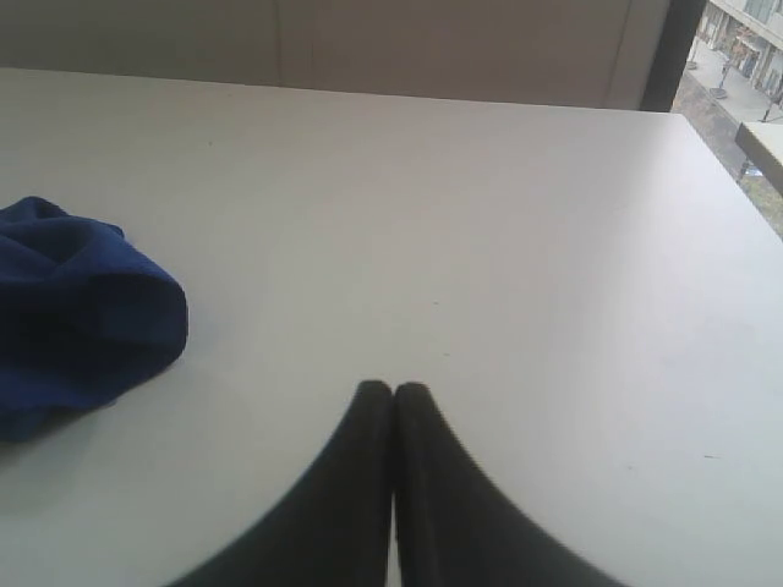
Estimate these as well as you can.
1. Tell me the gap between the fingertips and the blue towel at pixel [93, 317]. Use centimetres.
26.5cm.
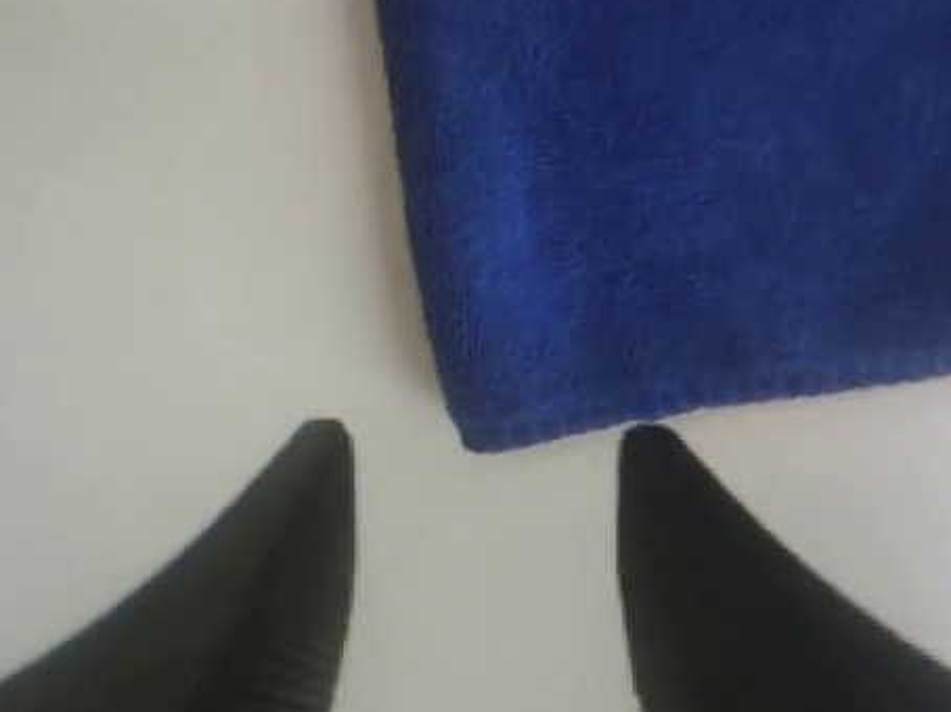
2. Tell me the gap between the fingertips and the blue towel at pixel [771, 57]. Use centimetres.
11.1cm.
